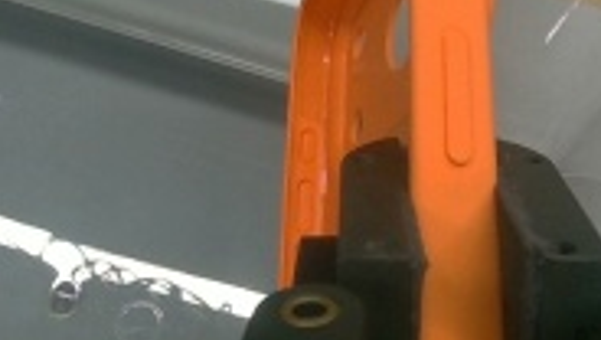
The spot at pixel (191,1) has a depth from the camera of 23.7 cm.
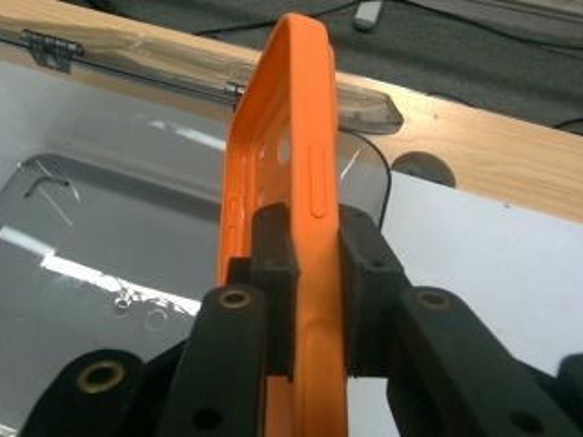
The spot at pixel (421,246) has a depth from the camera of 25.7 cm.
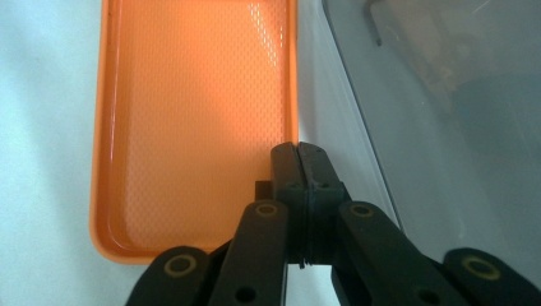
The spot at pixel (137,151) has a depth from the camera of 9.3 cm.
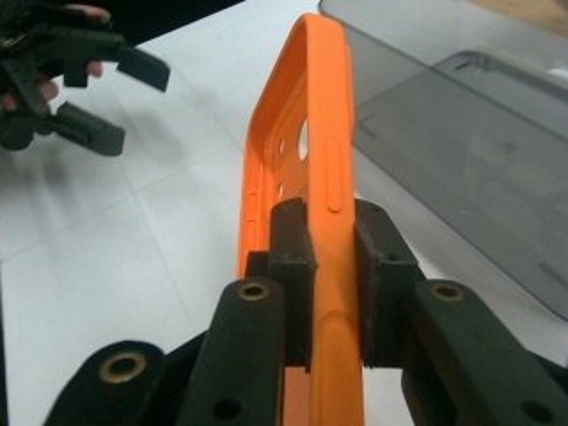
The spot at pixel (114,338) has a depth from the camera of 23.4 cm.
